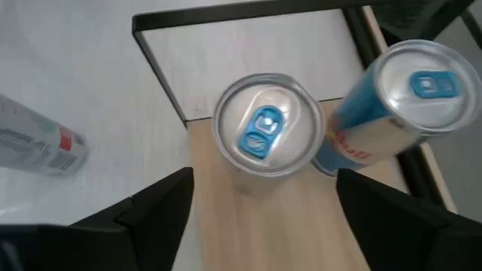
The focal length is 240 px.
1. In a 1x2 grid whose cells are indexed by decreasing x, which cell contains the silver-and-blue canned beverage at pixel (412, 102), column 0 or column 1?
[1] column 1
[2] column 0
[2]
2. After a left-right flip of the picture, where would the silver-and-blue canned beverage at pixel (412, 102) sit relative to the can at pixel (268, 125): left or right?
[1] right
[2] left
[2]
